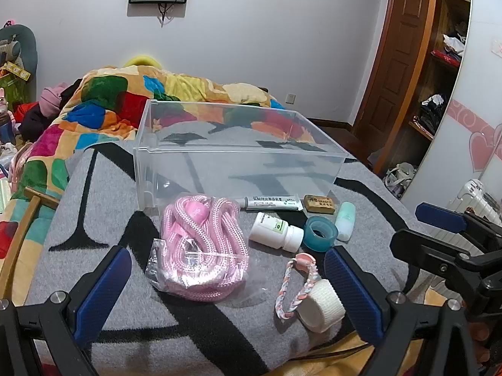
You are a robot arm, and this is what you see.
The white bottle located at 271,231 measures 1.1 inches across.
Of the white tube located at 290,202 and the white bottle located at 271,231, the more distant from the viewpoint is the white tube.
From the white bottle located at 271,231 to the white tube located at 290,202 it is 3.0 inches.
